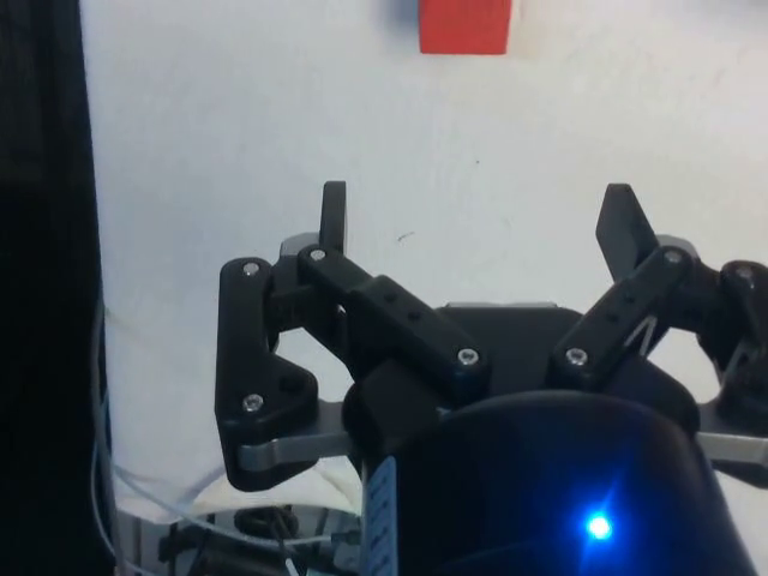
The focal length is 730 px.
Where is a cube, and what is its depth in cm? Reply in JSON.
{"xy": [467, 28], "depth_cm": 40.7}
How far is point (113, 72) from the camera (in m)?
0.479
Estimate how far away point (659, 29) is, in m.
0.457
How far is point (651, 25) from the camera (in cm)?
45.6
